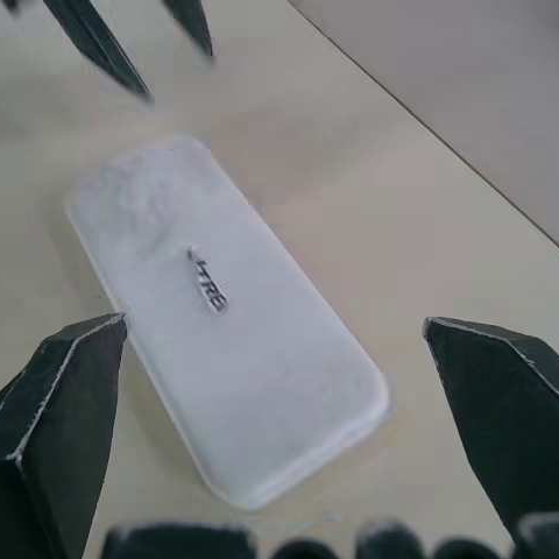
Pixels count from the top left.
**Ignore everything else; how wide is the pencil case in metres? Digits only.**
0.095

